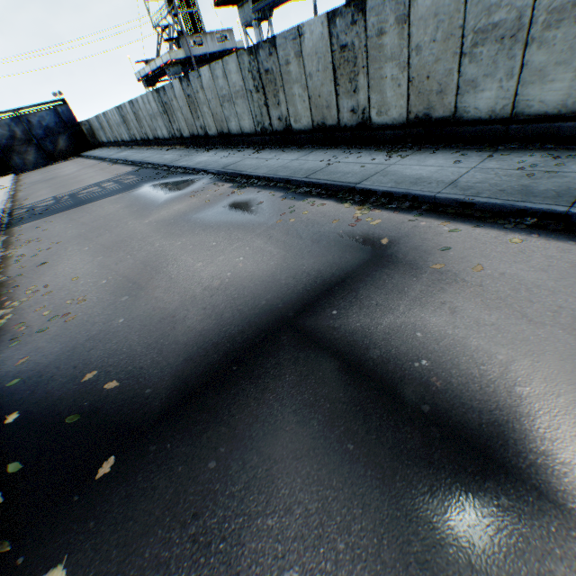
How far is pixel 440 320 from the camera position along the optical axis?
3.18 metres

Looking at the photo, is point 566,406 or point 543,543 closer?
point 543,543

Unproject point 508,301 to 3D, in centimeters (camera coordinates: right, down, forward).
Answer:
(243, 15, 318)

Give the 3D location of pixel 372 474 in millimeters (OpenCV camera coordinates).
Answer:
(630, 1398, 2156)

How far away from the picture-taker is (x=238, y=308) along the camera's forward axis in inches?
164

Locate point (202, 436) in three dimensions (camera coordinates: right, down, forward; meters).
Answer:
(-0.80, 1.39, 2.70)

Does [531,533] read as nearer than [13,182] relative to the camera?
Yes

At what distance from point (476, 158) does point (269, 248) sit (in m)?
4.96

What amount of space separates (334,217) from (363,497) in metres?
4.86

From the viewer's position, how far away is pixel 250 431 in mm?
2631

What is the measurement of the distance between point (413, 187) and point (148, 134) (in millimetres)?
25086

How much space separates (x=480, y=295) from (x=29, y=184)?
32.6 meters

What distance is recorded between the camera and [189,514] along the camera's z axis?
86.9 inches

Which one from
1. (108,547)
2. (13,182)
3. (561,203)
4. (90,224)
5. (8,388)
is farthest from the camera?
(13,182)

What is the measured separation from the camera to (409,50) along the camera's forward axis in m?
6.96

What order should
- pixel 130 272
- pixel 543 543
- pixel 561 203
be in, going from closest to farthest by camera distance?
pixel 543 543 < pixel 561 203 < pixel 130 272

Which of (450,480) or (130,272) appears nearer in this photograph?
(450,480)

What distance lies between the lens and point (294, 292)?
13.7 feet

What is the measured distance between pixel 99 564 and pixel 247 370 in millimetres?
1809

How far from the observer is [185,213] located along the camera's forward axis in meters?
8.26

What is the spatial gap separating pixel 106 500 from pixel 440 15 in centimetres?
979

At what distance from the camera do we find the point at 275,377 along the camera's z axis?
120 inches

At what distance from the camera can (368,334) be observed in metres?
3.24
